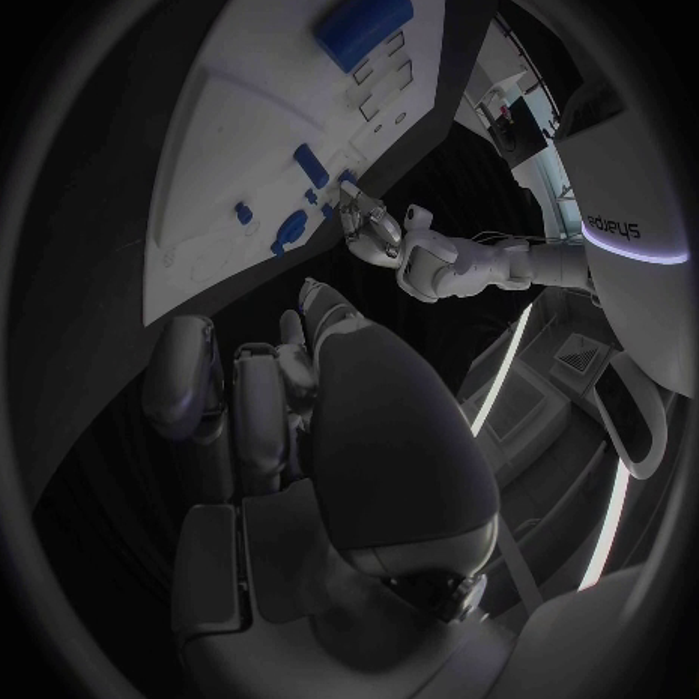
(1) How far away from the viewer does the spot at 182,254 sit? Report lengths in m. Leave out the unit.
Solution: 0.150
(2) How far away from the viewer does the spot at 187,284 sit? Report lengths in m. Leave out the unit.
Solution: 0.192
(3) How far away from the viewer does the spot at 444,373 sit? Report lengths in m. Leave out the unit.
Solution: 1.186
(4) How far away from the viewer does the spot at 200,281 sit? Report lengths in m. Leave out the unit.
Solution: 0.215
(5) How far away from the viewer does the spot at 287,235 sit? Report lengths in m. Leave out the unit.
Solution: 0.317
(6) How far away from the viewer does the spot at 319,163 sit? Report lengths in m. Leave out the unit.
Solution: 0.162
